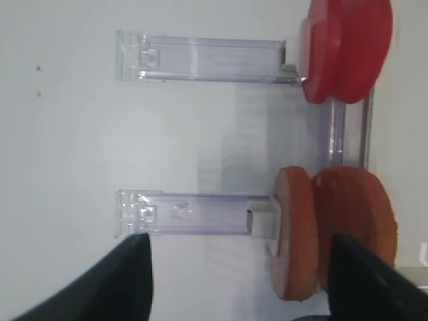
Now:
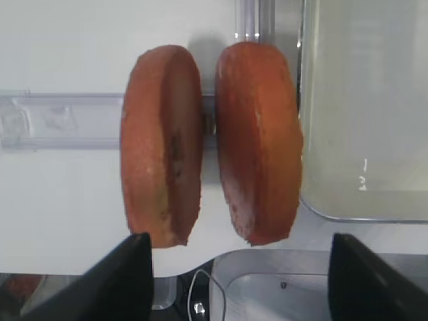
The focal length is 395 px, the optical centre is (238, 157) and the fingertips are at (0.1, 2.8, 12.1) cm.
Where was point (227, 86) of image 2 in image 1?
[329, 193]
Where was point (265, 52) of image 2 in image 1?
[366, 173]
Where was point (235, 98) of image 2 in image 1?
[341, 200]
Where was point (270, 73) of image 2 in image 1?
[375, 186]
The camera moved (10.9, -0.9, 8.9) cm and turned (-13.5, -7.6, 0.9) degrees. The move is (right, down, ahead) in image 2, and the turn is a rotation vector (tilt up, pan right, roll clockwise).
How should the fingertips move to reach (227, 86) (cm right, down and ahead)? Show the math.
Match in image 1: (329, 193)
Lens distortion: small
With the camera's turn undone = (329, 193) rotated by (13.5, 7.6, -0.9) degrees = (387, 97)
Shift in x = 387 - 227 = 160 px
Pixels from centre = 387 - 238 = 149 px
Depth = (focal length · move right - pixels from centre · move ahead) / shift = (395 · 10.9 - 149 · 8.9) / 160 = (4305.5 - 1326.1) / 160 = 2979.4 / 160 = 18.6 cm
Right of the camera = (x - centre x) · depth / focal length = (227 - 238) · 18.6 / 395 = -0.5 cm
Down from the camera = (y - centre y) · depth / focal length = (86 - 157) · 18.6 / 395 = -3.3 cm
Offset = (right, down, depth) - fingertips = (-0.5, -3.3, 18.6) - (0.1, 2.8, 12.1) = (-0.6, -6.1, 6.5) cm
If I closed now, would that point be between the fingertips? no
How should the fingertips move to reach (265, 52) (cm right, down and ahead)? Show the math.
Match in image 1: (366, 173)
Lens distortion: small
With the camera's turn undone = (366, 173) rotated by (13.5, 7.6, -0.9) degrees = (430, 74)
Shift in x = 430 - 265 = 165 px
Pixels from centre = 430 - 238 = 192 px
Depth = (focal length · move right - pixels from centre · move ahead) / shift = (395 · 10.9 - 192 · 8.9) / 165 = (4305.5 - 1708.8) / 165 = 2596.7 / 165 = 15.7 cm
Right of the camera = (x - centre x) · depth / focal length = (265 - 238) · 15.7 / 395 = 1.1 cm
Down from the camera = (y - centre y) · depth / focal length = (52 - 157) · 15.7 / 395 = -4.2 cm
Offset = (right, down, depth) - fingertips = (1.1, -4.2, 15.7) - (0.1, 2.8, 12.1) = (1.0, -7.0, 3.6) cm
If I closed now, would that point be between the fingertips? no
